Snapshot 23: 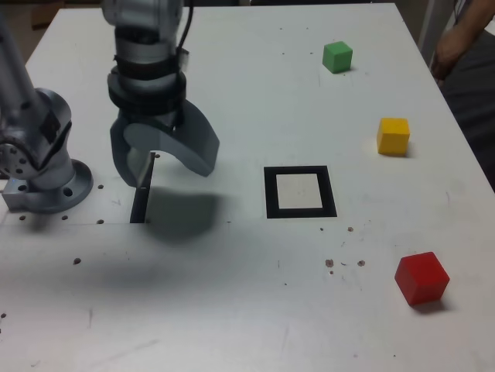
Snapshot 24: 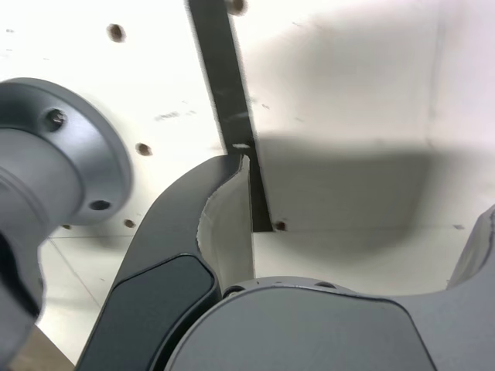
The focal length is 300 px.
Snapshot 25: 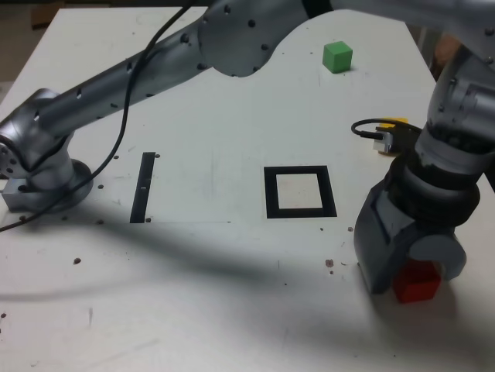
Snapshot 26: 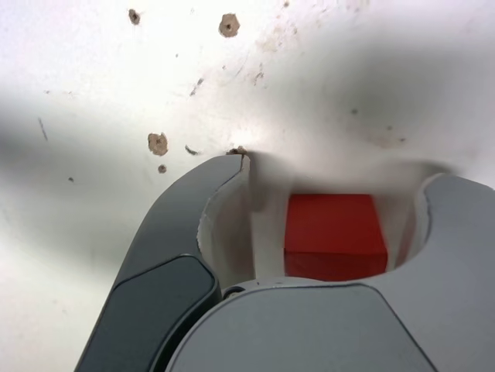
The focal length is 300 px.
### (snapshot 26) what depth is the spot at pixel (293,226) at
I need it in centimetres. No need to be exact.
about 13 centimetres

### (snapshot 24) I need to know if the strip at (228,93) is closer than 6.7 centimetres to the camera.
no

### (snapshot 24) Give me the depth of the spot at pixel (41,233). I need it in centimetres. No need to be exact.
about 16 centimetres

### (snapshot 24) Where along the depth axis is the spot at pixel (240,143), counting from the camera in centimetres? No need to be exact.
about 18 centimetres

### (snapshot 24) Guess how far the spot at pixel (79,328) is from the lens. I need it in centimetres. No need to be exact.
about 34 centimetres

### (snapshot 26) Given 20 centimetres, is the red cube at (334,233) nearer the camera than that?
yes

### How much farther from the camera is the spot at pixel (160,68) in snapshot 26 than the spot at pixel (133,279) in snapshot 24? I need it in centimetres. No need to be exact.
6 centimetres

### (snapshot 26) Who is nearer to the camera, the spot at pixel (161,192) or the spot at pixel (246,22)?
the spot at pixel (246,22)

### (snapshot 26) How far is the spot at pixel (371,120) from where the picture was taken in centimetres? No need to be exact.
about 13 centimetres

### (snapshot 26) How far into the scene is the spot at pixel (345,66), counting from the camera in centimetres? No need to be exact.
about 12 centimetres

